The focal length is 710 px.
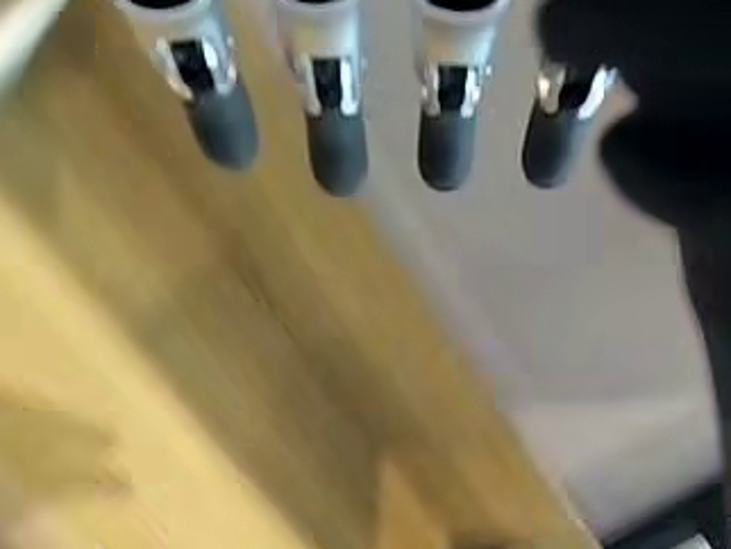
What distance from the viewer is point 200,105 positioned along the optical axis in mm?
149

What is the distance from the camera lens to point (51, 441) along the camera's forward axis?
0.171 m

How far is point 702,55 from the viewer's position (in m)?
0.062

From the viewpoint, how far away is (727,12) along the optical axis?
5.9 cm

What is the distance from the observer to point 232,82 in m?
0.149

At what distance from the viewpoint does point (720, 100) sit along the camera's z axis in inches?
2.51

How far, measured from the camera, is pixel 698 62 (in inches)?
2.48
